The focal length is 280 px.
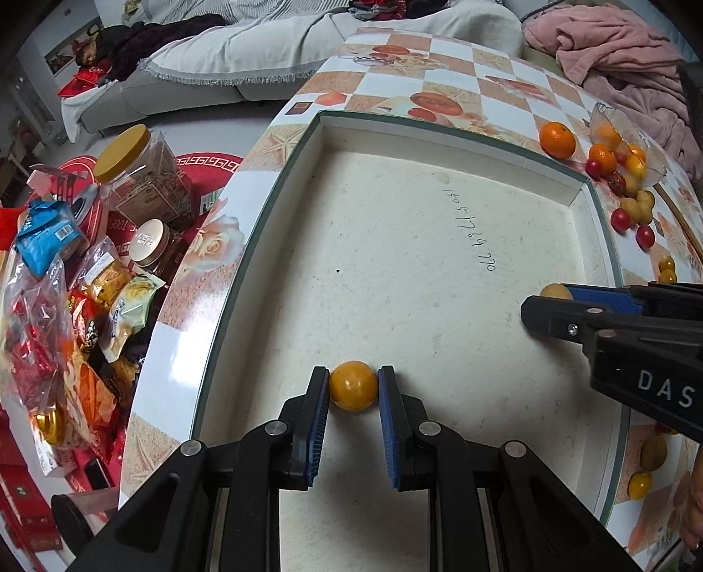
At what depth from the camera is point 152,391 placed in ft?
0.43

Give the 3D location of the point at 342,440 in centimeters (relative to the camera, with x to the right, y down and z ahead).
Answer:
(-0.4, 7.2, 11.7)

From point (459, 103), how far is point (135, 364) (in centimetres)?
46.5

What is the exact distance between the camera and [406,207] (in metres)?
0.17

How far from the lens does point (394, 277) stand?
0.490 feet

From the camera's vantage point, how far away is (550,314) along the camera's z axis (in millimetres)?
109

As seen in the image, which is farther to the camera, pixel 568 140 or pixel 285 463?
pixel 568 140

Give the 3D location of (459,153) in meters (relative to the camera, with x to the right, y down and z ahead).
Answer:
(0.076, -0.095, 0.173)

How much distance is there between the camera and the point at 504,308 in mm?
140

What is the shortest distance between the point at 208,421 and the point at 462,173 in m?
0.22

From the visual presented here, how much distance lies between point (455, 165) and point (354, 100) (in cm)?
12.7

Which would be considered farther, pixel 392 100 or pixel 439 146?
pixel 392 100

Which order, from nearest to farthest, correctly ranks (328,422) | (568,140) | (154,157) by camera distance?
(328,422)
(568,140)
(154,157)

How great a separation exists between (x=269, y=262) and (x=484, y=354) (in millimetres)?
123

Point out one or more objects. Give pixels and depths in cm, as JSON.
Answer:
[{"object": "yellow cherry tomato", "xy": [354, 385], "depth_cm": 10.9}, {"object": "longan", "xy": [556, 291], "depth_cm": 12.1}, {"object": "white box lid", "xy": [397, 141], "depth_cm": 17.9}]

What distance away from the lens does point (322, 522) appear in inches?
3.93

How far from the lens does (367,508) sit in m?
0.10

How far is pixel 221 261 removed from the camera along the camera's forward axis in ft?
0.54
